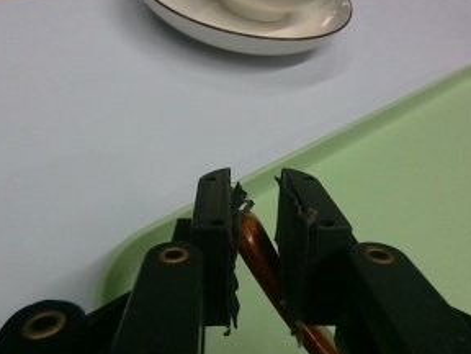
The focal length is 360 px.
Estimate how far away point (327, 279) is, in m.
0.078
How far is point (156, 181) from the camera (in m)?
0.186
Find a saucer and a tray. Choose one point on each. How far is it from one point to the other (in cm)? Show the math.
Saucer: pixel (242, 36), depth ≈ 23.1 cm
Tray: pixel (442, 172), depth ≈ 22.9 cm
Difference across the image ≈ 15.7 cm
Depth difference = 23.1 - 22.9 = 0.2 cm
Total distance = sqrt(difference across the image^2 + depth difference^2) = sqrt(15.7^2 + 0.2^2) = 15.7 cm
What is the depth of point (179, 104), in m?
0.226
